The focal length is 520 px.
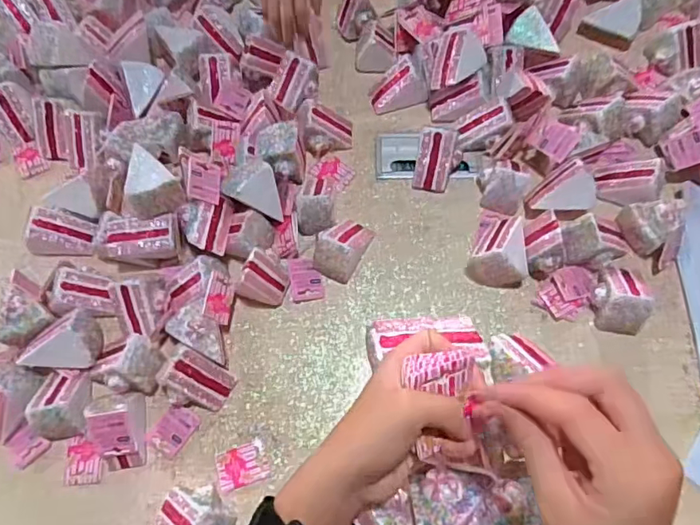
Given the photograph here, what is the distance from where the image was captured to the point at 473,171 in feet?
2.539

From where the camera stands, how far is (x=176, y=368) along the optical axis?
614 mm

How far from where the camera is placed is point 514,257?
666 mm

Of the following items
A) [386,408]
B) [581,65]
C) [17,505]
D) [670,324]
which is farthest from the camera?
[581,65]

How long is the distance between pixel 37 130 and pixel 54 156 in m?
0.047

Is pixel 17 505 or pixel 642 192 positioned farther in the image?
pixel 642 192

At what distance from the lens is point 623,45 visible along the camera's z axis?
83.4cm

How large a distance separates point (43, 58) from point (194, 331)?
48.5cm

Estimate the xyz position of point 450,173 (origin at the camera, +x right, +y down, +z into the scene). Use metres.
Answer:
(0.146, -0.130, 0.760)

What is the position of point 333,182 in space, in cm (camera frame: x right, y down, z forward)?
(-2.4, -11.9, 77.4)

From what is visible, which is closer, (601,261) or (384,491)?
(384,491)

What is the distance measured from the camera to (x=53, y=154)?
2.573ft

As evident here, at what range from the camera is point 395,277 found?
0.710m

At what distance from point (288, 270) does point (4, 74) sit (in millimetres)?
557

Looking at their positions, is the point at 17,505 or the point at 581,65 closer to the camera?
the point at 17,505

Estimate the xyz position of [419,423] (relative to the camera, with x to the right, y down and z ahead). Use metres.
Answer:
(0.040, 0.092, 0.298)

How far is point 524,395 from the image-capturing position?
0.881ft

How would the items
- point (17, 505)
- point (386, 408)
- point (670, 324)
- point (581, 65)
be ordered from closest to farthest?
point (386, 408) < point (17, 505) < point (670, 324) < point (581, 65)

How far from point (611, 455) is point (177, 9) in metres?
0.935

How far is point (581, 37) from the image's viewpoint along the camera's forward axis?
85.6 centimetres

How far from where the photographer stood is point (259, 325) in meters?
0.688

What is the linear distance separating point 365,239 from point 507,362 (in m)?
0.371

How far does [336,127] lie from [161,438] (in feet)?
1.603
